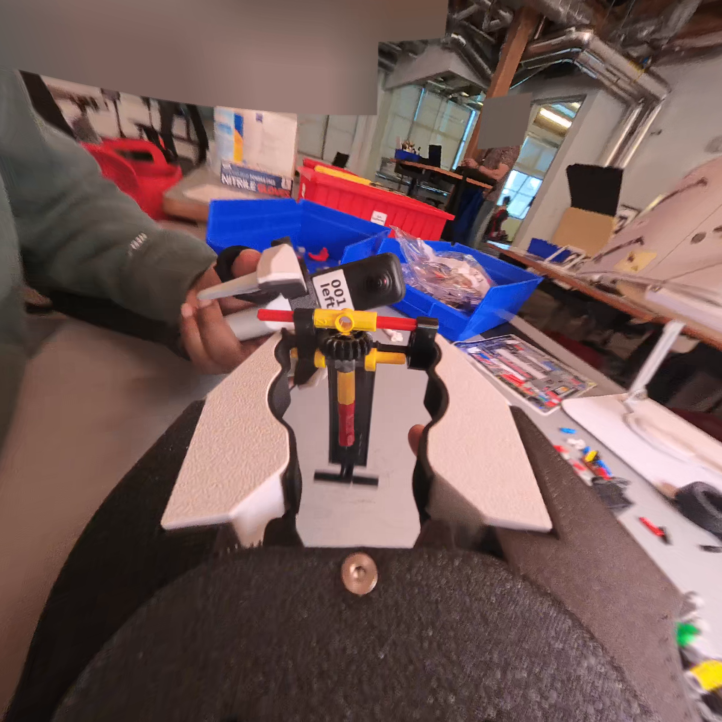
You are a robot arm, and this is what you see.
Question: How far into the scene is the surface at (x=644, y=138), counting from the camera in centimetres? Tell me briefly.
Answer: 385.4 cm, roughly.

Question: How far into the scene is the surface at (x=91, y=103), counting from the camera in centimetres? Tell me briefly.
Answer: 354.4 cm, roughly.

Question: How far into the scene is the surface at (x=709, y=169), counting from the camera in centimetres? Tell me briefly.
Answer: 39.4 cm, roughly.

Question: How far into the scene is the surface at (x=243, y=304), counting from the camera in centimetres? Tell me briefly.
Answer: 23.1 cm, roughly.

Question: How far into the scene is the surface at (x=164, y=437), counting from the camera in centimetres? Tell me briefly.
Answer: 7.9 cm, roughly.

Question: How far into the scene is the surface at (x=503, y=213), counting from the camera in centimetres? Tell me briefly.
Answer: 482.1 cm, roughly.

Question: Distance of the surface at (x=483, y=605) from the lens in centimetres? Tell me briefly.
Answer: Estimated at 4.6 cm.

